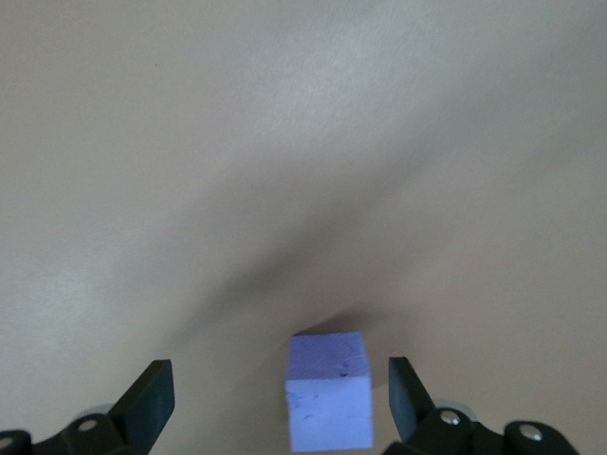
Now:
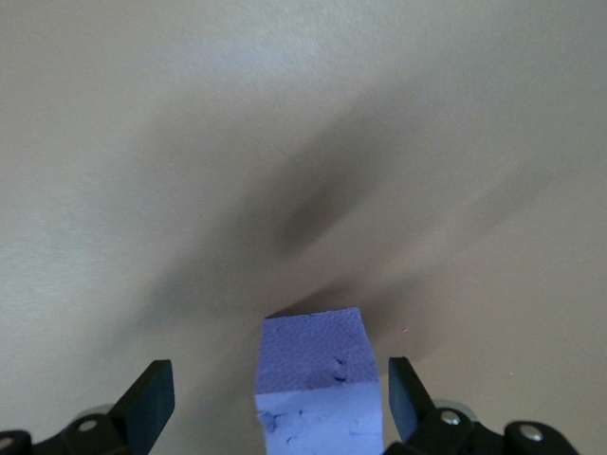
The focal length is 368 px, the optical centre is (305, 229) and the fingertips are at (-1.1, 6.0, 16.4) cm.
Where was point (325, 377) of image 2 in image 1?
[333, 373]
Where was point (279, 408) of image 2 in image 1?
[301, 391]
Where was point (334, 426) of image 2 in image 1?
[338, 409]
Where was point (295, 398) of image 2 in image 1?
[312, 385]
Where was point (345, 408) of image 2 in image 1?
[346, 395]
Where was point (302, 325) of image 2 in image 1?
[318, 341]
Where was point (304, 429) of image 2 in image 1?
[317, 410]
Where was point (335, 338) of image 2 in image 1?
[341, 350]
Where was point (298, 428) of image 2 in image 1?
[313, 409]
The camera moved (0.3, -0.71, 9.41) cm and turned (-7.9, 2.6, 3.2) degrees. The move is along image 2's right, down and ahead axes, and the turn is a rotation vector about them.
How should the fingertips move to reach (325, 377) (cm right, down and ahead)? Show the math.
Match in image 1: (333, 373)
Lens distortion: small
With the camera's turn undone = (333, 373) rotated by (7.9, -2.6, -3.2) degrees = (322, 316)
Parallax in y = 316 − 377 = -61 px
Pixels from centre = 316 − 229 = 87 px
Depth = (focal length × move down − pixels from centre × move ahead) ÷ parallax = (368 × (-0.71) − 87 × 9.41) ÷ (-61) = (-261.28 − 818.67) ÷ (-61) = -1079.95 ÷ (-61) = 17.7 cm
Right of the camera = (x − centre x) × depth ÷ focal length = (325 − 305) × 17.7 ÷ 368 = 1.0 cm
Down from the camera = (y − centre y) × depth ÷ focal length = (377 − 229) × 17.7 ÷ 368 = 7.1 cm
From the fingertips = (right, down, depth) − fingertips = (1.0, 7.1, 17.7) − (-1.1, 6.0, 16.4) = (2.1, 1.1, 1.3) cm
If I closed now, would that point be between the fingertips? maybe
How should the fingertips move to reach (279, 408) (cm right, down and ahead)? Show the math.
Match in image 1: (301, 391)
Lens distortion: small
With the camera's turn undone = (301, 391) rotated by (7.9, -2.6, -3.2) degrees = (292, 334)
Parallax in y = 334 − 408 = -74 px
Pixels from centre = 334 − 229 = 105 px
Depth = (focal length × move down − pixels from centre × move ahead) ÷ parallax = (368 × (-0.71) − 105 × 9.41) ÷ (-74) = (-261.28 − 988.05) ÷ (-74) = -1249.33 ÷ (-74) = 16.9 cm
Right of the camera = (x − centre x) × depth ÷ focal length = (279 − 305) × 16.9 ÷ 368 = -1.2 cm
Down from the camera = (y − centre y) × depth ÷ focal length = (408 − 229) × 16.9 ÷ 368 = 8.2 cm
From the fingertips = (right, down, depth) − fingertips = (-1.2, 8.2, 16.9) − (-1.1, 6.0, 16.4) = (-0.1, 2.2, 0.5) cm
If I closed now, would that point be between the fingertips? no
